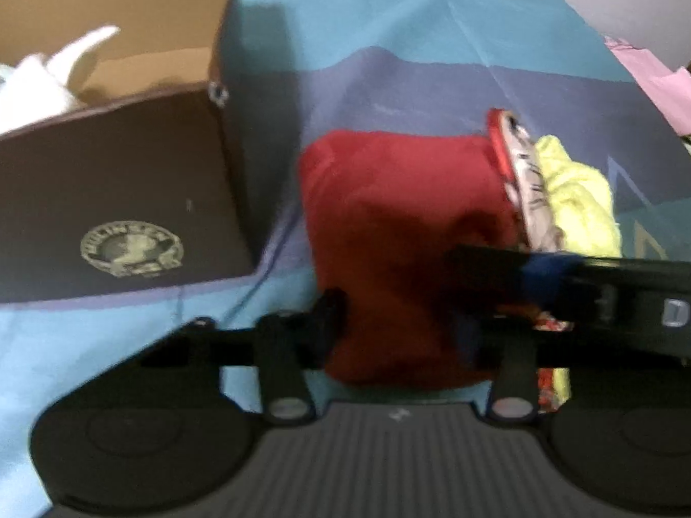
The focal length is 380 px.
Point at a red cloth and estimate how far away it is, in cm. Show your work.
Pixel: (389, 203)
Endpoints: (401, 385), (411, 135)
Size in pixels = √((411 - 401)² + (385 - 135)²) = 250 px
Real size ≈ 10.8 cm
Distance from the camera = focal length × real size / size in pixels = 380 × 10.8 / 250 = 16.4 cm
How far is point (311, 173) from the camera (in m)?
0.172
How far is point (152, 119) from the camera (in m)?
0.080
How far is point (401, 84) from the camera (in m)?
0.277
